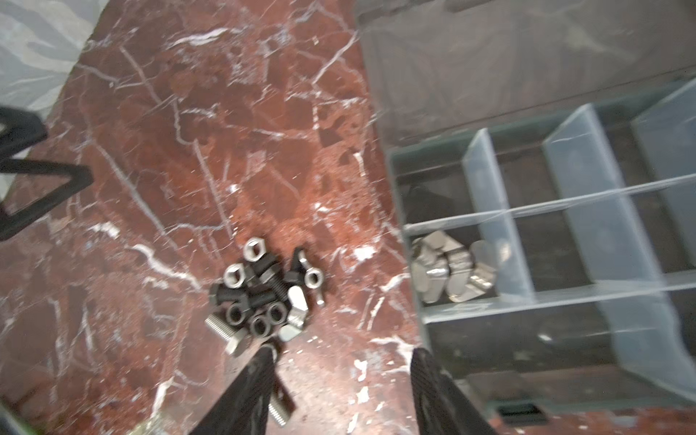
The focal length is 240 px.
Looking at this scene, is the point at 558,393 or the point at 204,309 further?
the point at 204,309

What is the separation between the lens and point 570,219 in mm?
215

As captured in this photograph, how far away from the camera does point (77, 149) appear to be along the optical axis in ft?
1.197

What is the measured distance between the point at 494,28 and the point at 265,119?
27.4cm

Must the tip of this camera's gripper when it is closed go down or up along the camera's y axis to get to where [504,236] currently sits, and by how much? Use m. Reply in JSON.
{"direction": "up", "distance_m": 0.039}

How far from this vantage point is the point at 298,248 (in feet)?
0.843

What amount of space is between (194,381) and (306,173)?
0.807 feet

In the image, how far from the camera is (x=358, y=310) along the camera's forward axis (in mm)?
244

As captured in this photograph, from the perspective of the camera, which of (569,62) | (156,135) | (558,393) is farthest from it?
(156,135)

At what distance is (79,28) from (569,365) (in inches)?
31.43

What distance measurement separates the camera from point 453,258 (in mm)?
215

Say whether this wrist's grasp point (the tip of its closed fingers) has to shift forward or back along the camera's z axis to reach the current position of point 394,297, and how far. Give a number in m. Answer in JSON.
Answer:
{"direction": "forward", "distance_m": 0.144}

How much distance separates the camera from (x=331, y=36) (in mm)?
307

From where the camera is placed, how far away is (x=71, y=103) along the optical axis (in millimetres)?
386

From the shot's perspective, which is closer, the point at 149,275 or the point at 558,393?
the point at 558,393

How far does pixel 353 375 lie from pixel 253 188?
0.216m

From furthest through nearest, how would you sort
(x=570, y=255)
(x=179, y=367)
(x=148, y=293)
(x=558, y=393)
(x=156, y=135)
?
1. (x=156, y=135)
2. (x=148, y=293)
3. (x=179, y=367)
4. (x=570, y=255)
5. (x=558, y=393)

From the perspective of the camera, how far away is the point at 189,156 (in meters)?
0.320

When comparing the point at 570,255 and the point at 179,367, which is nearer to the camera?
the point at 570,255

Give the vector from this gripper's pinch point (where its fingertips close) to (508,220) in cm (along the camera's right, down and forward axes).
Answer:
(12.3, -4.9, 8.2)

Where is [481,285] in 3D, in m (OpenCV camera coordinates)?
(0.121, 0.053, 0.208)

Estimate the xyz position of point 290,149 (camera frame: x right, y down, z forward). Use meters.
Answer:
(-0.058, -0.077, 0.291)

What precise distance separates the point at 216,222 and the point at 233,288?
0.263 ft

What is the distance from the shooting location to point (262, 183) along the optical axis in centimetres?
29.1

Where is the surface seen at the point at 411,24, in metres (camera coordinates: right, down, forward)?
(0.085, -0.212, 0.283)

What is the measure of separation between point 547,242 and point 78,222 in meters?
0.561

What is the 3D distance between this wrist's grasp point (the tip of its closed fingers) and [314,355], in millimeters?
171
